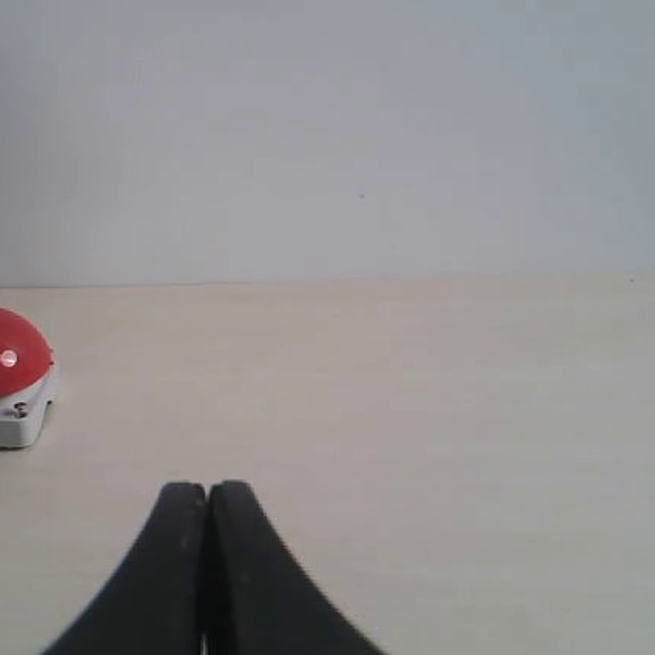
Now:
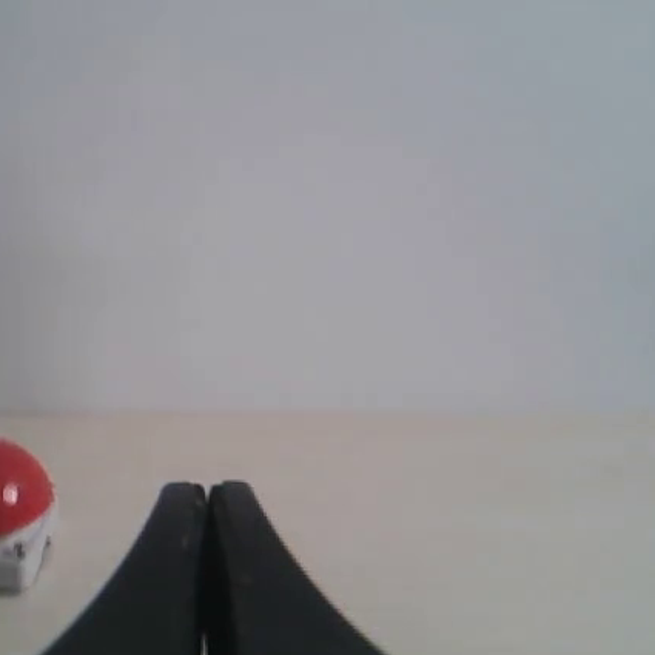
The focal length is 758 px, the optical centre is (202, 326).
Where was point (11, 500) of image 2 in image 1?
[9, 364]
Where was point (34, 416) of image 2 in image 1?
[29, 288]
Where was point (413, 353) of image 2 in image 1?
[416, 216]
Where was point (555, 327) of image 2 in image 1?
[563, 185]
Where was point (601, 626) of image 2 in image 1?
[598, 471]
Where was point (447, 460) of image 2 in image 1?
[447, 321]
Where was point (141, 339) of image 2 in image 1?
[135, 206]
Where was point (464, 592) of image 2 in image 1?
[462, 443]
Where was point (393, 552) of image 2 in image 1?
[392, 408]
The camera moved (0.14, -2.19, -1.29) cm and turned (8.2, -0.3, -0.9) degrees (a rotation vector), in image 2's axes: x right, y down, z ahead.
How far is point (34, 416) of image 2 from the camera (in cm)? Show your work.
Match in image 1: (29, 288)
Lens distortion: small
With the camera's turn undone = (29, 288) rotated by (-8.2, 0.3, 0.9) degrees = (32, 394)
Disparity in y = 394 - 416 = -22 px
Pixels from centre = 394 - 326 = 68 px
Depth = (focal length × move down - pixels from centre × move ahead) / disparity = (758 × (-2.19) - 68 × (-1.29)) / (-22) = (-1660.02 - (-87.72)) / (-22) = -1572.3 / (-22) = 71.5 cm
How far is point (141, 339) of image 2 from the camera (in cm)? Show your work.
Match in image 1: (135, 206)
Lens distortion: small
With the camera's turn undone = (135, 206) rotated by (-8.2, 0.3, 0.9) degrees = (141, 315)
Disparity in y = 315 - 339 = -24 px
Pixels from centre = 315 - 326 = -11 px
Depth = (focal length × move down - pixels from centre × move ahead) / disparity = (758 × (-2.19) - (-11) × (-1.29)) / (-24) = (-1660.02 - 14.19) / (-24) = -1674.21 / (-24) = 69.8 cm
